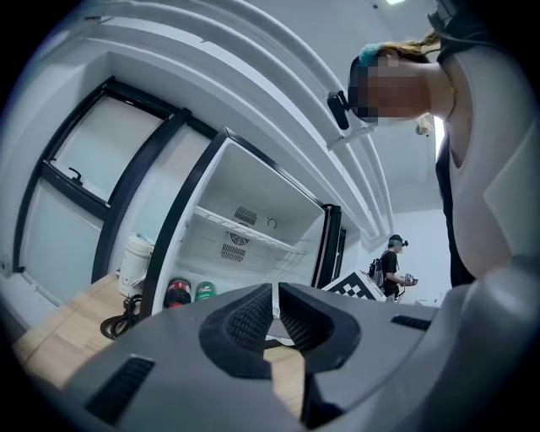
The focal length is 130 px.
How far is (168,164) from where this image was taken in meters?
0.69

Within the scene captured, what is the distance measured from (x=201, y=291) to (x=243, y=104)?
1.09m

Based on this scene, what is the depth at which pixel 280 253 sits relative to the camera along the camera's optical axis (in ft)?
1.63

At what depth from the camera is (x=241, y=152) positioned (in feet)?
0.86

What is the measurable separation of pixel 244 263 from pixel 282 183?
0.31 metres

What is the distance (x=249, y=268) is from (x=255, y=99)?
1.13 meters

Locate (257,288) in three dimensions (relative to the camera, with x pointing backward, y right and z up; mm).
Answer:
(-94, -11, -57)

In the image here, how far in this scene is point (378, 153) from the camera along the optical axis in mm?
1840

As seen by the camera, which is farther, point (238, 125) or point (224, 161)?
point (238, 125)

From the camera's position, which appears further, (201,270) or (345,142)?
(345,142)

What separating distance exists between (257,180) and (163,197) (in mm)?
716

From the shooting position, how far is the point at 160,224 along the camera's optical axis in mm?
634

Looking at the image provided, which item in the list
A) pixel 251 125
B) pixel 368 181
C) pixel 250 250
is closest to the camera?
pixel 250 250

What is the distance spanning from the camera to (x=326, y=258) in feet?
1.18

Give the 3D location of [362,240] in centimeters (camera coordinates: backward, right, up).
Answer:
(-197.1, 161.6, -42.0)

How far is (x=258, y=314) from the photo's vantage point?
8.0 centimetres

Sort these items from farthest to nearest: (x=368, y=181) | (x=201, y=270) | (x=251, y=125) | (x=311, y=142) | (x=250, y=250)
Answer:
(x=368, y=181)
(x=311, y=142)
(x=251, y=125)
(x=250, y=250)
(x=201, y=270)

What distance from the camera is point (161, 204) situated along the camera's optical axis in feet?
2.12

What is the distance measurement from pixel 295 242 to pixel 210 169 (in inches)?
14.45

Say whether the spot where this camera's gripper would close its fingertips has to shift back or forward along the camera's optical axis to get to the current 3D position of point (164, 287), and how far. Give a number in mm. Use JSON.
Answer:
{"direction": "forward", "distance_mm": 58}

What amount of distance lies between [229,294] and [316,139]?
4.021ft

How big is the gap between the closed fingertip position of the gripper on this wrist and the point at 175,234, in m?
0.17

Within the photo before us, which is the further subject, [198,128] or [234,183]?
[198,128]

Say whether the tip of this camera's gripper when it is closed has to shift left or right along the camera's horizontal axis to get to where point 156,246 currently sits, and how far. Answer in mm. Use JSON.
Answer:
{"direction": "left", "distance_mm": 184}

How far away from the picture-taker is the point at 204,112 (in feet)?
2.33

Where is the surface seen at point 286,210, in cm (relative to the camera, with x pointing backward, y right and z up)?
(-47.7, 5.6, 2.6)

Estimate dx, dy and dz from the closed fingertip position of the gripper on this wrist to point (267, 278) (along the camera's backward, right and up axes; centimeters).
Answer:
(-37.9, -2.7, -19.4)
